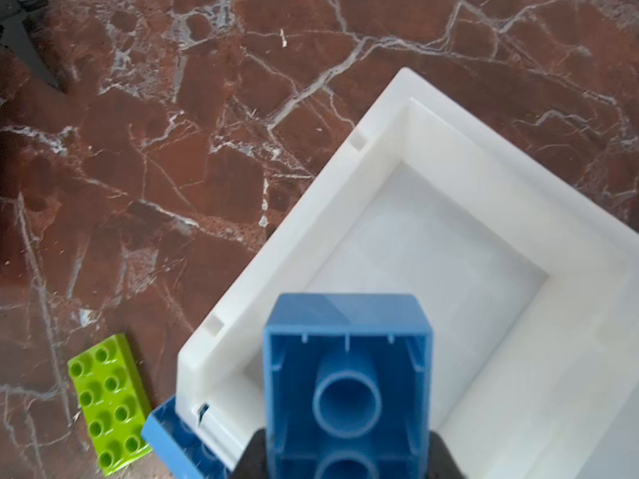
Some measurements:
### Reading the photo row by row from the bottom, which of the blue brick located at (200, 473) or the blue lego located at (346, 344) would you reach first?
the blue brick

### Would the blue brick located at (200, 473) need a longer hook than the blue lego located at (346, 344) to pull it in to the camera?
yes

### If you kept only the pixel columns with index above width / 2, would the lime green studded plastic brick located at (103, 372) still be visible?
no

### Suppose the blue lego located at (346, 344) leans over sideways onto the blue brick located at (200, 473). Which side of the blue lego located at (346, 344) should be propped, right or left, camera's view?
left

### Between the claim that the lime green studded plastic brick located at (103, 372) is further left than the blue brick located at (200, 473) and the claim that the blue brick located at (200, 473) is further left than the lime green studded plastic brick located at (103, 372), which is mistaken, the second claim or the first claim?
the second claim

